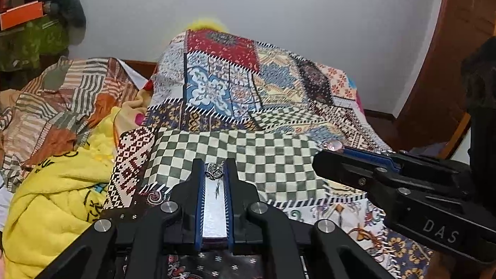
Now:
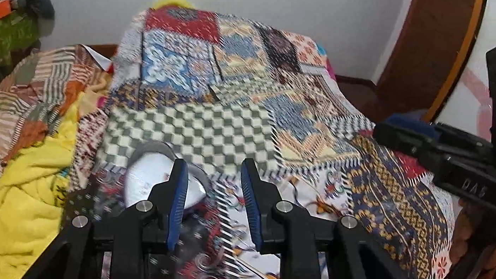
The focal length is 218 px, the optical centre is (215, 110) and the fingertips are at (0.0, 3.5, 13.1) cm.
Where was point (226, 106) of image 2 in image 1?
[277, 135]
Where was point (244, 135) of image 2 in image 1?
[294, 164]
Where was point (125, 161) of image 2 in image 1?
[177, 182]
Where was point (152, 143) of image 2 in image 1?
[205, 167]
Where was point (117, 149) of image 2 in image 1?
[168, 170]
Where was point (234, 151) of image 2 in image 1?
[285, 180]
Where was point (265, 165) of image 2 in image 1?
[314, 193]
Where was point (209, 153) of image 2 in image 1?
[261, 180]
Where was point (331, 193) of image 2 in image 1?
[369, 221]
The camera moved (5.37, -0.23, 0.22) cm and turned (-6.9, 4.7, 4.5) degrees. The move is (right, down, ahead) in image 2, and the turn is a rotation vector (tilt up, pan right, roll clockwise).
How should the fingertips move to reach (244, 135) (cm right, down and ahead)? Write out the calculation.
Match in image 1: (294, 164)
Lens distortion: too large to triangulate
Depth ≈ 31.0 cm
Right of the camera = (x - centre x) × depth / focal length = (244 - 215) × 31.0 / 218 = 4.1 cm
Down from the camera = (y - centre y) × depth / focal length = (135 - 110) × 31.0 / 218 = 3.6 cm
From the fingertips = (right, down, depth) - fingertips = (4.1, 3.6, 31.0) - (0.0, 3.5, 13.1) = (4.1, 0.1, 17.9) cm
Between the fingers? no
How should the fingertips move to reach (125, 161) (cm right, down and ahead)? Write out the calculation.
Match in image 1: (177, 182)
Lens distortion: too large to triangulate
Depth ≈ 25.6 cm
Right of the camera ≈ -11.4 cm
Down from the camera ≈ 6.4 cm
From the fingertips = (right, down, depth) - fingertips = (-11.4, 6.4, 25.6) - (0.0, 3.5, 13.1) = (-11.4, 2.9, 12.5) cm
Between the fingers? no
